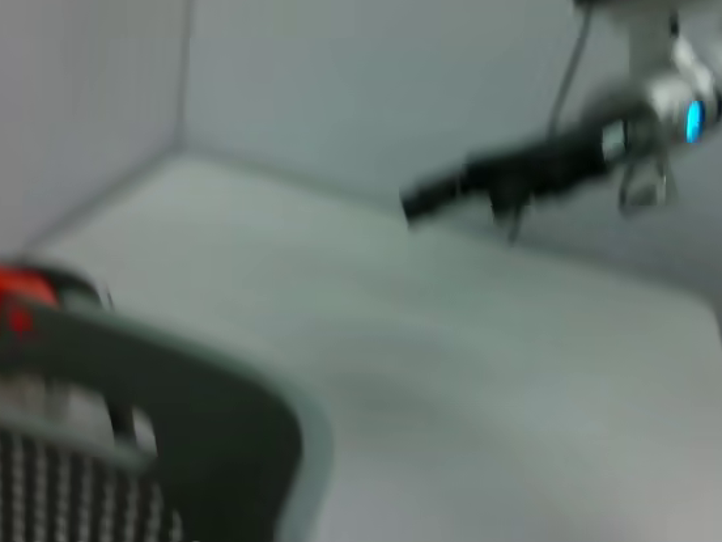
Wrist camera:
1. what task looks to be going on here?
It isn't clear from this blurry frame, but a robot arm is over a mostly empty white table with a container of items at one side.
2. I'd like to know the distance between point [110, 119] and the bin at [136, 479]. (in inches)
19.9 inches
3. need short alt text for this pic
Blurry view of a robot arm above a white table, grey basket in the corner
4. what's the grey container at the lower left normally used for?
It's normally used for holding or carrying loose items.
